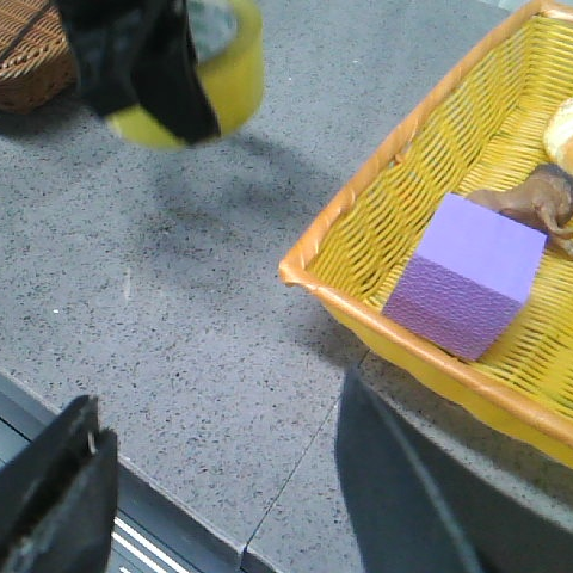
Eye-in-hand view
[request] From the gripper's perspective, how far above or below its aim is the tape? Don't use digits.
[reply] Six centimetres up.
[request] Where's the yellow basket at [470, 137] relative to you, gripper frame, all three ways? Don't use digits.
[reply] Twenty centimetres right, one centimetre up, thirty-seven centimetres forward.
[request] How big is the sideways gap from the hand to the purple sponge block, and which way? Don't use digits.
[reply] Thirteen centimetres right.
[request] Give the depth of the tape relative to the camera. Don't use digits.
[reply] Thirty-three centimetres.
